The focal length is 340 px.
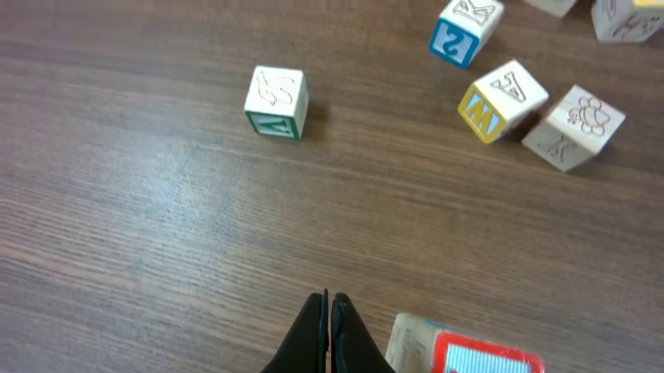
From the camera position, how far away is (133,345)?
0.182 m

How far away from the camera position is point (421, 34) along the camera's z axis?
239 mm

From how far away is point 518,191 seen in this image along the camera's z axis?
0.199 metres

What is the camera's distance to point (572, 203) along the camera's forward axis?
19.5cm

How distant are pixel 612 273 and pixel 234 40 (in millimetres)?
278

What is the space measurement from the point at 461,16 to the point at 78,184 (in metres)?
0.263

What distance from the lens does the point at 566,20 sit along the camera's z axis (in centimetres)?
23.6

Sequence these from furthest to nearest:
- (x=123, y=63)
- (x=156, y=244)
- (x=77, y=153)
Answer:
(x=123, y=63)
(x=77, y=153)
(x=156, y=244)

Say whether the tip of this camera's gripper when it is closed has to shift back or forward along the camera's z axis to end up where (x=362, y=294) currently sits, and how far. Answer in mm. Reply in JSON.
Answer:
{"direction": "forward", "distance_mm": 90}

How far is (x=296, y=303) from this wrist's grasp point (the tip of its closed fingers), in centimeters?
9.7

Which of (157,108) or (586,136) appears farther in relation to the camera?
(157,108)

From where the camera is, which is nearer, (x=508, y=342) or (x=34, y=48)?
(x=508, y=342)

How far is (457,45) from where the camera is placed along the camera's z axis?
0.214 m

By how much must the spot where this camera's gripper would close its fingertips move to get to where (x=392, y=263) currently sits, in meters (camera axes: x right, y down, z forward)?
(0.036, 0.009, 0.095)

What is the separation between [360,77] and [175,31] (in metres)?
0.144

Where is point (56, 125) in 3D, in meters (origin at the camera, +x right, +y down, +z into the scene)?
(-0.187, -0.041, 0.229)

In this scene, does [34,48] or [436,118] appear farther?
[34,48]

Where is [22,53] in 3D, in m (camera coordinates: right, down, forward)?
(-0.230, -0.100, 0.251)

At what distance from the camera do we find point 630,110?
0.212m

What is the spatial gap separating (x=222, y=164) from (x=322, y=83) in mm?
86

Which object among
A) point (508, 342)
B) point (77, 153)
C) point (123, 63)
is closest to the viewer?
point (508, 342)

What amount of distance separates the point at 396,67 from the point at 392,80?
0.011m

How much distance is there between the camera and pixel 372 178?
20.6 centimetres

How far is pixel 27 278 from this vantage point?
196 mm

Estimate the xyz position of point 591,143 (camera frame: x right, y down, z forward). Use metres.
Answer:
(0.137, -0.022, 0.174)

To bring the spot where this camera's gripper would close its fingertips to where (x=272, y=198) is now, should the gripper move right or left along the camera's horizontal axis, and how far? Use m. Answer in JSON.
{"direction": "left", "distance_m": 0.034}

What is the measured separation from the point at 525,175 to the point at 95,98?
0.290 metres
